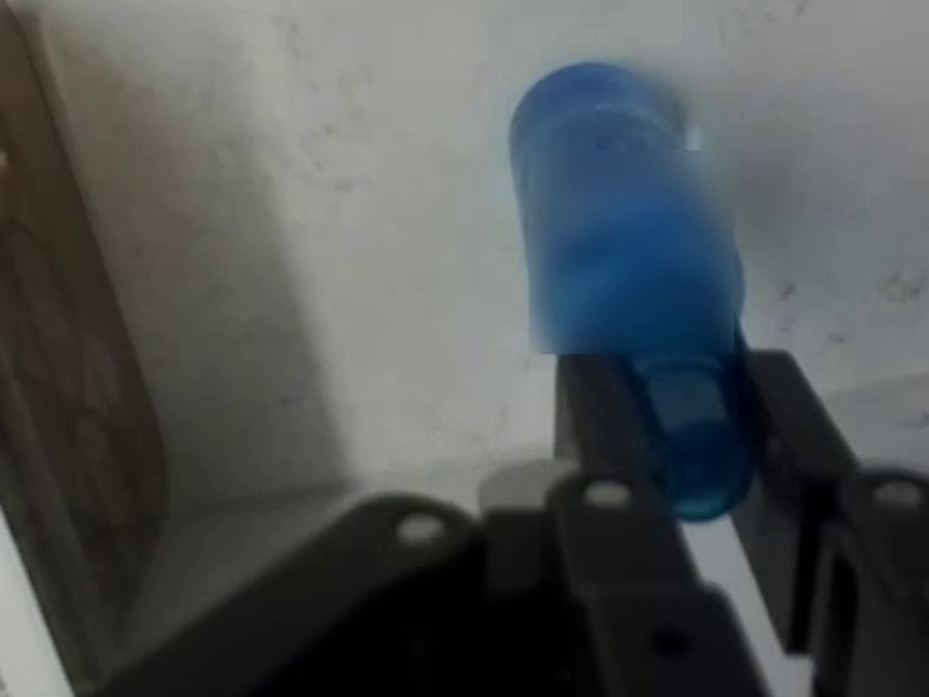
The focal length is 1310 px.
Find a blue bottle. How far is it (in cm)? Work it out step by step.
Position in the image: (635, 265)
Opposite edges: (533, 307), (740, 277)
Apparent span = sqrt((740 - 533)^2 + (307 - 277)^2) = 209 px
Physical span ≈ 2.9 cm
Depth = focal length * physical span / apparent span = 1310 * 2.9 / 209 = 18.2 cm
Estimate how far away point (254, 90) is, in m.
0.273
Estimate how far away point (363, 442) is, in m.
0.309
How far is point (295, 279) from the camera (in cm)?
29.2
